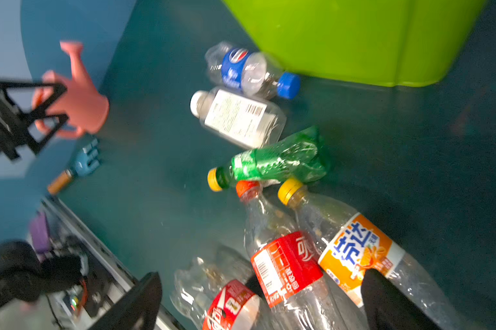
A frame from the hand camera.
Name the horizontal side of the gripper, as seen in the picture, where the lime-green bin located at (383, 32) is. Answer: Right.
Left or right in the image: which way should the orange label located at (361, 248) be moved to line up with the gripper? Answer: Left.
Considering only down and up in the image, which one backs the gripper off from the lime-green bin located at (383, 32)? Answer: Down.
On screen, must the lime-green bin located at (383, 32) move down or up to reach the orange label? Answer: Down.
